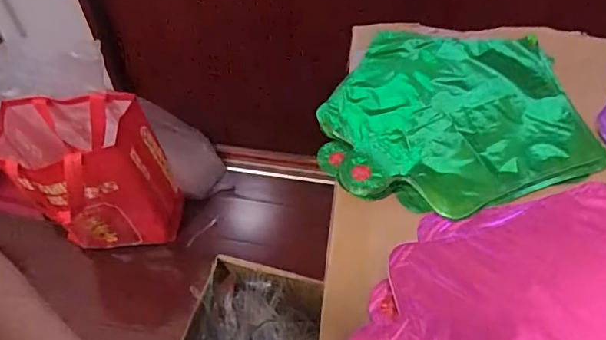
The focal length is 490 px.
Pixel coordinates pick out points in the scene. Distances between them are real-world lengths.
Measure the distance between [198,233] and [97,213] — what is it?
0.861ft

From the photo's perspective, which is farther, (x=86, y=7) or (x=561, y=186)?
(x=86, y=7)

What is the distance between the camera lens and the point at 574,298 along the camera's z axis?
1.106 feet

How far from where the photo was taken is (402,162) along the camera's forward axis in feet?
1.333

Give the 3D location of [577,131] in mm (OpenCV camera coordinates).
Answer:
(251, -35, 437)

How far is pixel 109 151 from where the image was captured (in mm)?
965

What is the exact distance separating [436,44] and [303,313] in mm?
520

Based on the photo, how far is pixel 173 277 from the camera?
52.58 inches

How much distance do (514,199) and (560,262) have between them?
60 millimetres

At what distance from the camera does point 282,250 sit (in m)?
1.352

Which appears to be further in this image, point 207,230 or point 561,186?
point 207,230

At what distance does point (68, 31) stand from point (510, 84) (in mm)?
986

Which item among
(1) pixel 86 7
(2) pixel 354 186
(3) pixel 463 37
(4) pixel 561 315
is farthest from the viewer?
(1) pixel 86 7

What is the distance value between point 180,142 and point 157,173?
0.202 meters

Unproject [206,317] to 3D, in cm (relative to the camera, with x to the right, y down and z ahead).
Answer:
(-15.8, 24.1, 81.0)

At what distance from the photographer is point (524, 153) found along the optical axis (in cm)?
41.8

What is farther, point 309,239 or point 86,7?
point 309,239

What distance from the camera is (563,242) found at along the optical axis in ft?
1.199

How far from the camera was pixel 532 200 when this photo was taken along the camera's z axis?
0.392 m

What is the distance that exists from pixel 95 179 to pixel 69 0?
0.408 meters

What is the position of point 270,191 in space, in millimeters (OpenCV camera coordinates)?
(-93, 62, 1410)

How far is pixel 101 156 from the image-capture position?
0.973 m

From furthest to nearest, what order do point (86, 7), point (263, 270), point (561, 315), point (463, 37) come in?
point (86, 7)
point (263, 270)
point (463, 37)
point (561, 315)
